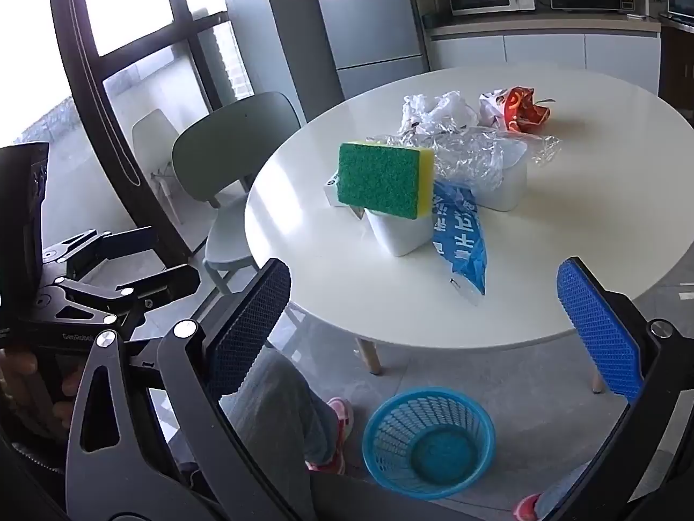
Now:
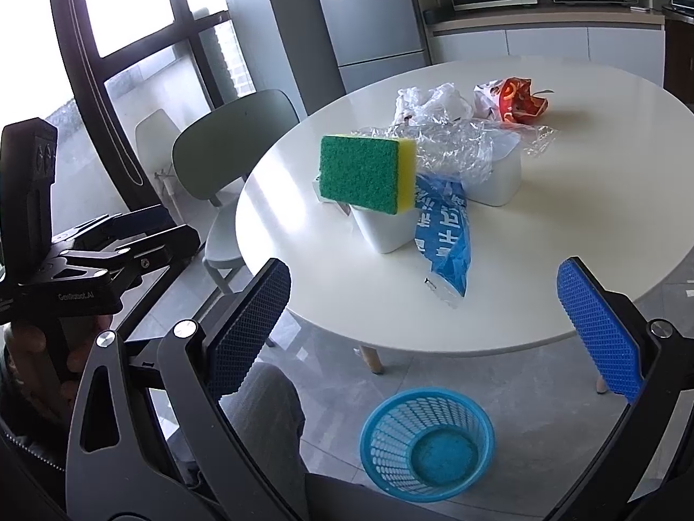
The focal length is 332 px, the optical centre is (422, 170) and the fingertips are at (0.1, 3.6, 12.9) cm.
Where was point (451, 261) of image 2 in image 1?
[472, 262]
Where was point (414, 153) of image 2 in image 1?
[432, 161]
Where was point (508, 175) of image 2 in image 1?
[515, 183]
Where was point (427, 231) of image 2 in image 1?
[444, 235]
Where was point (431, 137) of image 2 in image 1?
[445, 146]
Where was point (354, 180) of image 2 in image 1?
[374, 187]
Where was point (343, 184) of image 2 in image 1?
[363, 190]
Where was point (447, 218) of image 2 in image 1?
[461, 222]
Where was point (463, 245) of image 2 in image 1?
[481, 248]
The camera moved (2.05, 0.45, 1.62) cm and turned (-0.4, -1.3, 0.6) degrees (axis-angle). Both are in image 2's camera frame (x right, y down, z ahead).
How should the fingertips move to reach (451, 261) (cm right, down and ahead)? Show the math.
Same point in image 1: (472, 262)
Lens distortion: small
Corrected for the turn = (472, 262) rotated by (0.4, 1.3, -0.6) degrees = (481, 259)
Shift in x = 481 - 451 = 30 px
Pixels from centre = 481 - 422 = 59 px
Depth = (focal length * move right - pixels from centre * move ahead) / shift = (332 * 2.05 - 59 * 1.62) / 30 = (680.6 - 95.58) / 30 = 585.02 / 30 = 19.5 cm
Right of the camera ≈ 1.7 cm
Down from the camera ≈ 5.5 cm
Offset = (right, down, depth) - fingertips = (1.7, 5.5, 19.5) - (0.1, 3.6, 12.9) = (1.6, 1.9, 6.6) cm
Between the fingers? no
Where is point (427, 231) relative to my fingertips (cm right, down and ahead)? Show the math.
Same point in image 1: (444, 235)
Lens distortion: small
Corrected for the turn = (444, 235) rotated by (0.4, 1.3, -0.6) degrees = (452, 232)
Shift in x = 452 - 427 = 25 px
Pixels from centre = 452 - 422 = 30 px
Depth = (focal length * move right - pixels from centre * move ahead) / shift = (332 * 2.05 - 30 * 1.62) / 25 = (680.6 - 48.6) / 25 = 632 / 25 = 25.3 cm
Right of the camera = (x - centre x) * depth / focal length = (427 - 422) * 25.3 / 332 = 0.4 cm
Down from the camera = (y - centre y) * depth / focal length = (231 - 170) * 25.3 / 332 = 4.6 cm
Offset = (right, down, depth) - fingertips = (0.4, 4.6, 25.3) - (0.1, 3.6, 12.9) = (0.3, 1.0, 12.4) cm
Between the fingers? no
